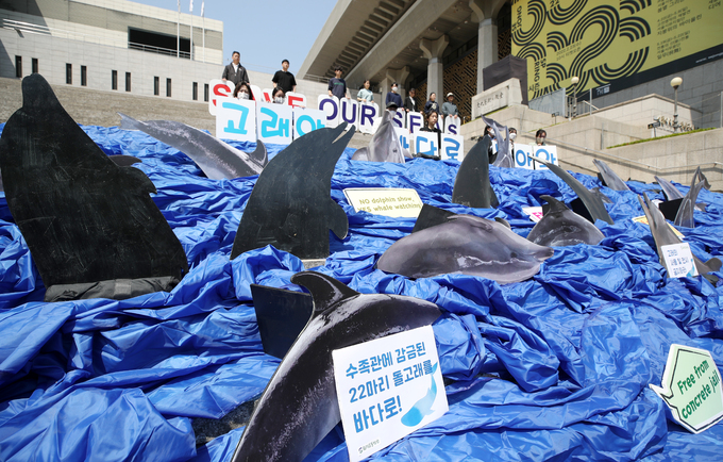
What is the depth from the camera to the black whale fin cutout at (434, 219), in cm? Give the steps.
Opposite edges: (413, 228), (456, 213)
Actual span parallel to the image plane ≈ 33.0 cm
Span in the image = sqrt((456 - 413)^2 + (228 - 213)^2) = 46 px
Focal length ≈ 360 px
Depth = focal length * actual span / span in the image = 360 * 33.0 / 46 = 258.3 cm
